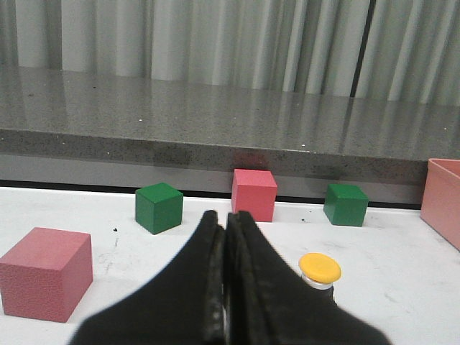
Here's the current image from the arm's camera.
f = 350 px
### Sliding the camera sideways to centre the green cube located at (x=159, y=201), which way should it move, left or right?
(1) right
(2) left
(2) left

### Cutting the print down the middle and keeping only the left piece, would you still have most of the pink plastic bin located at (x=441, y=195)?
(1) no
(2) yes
(1) no

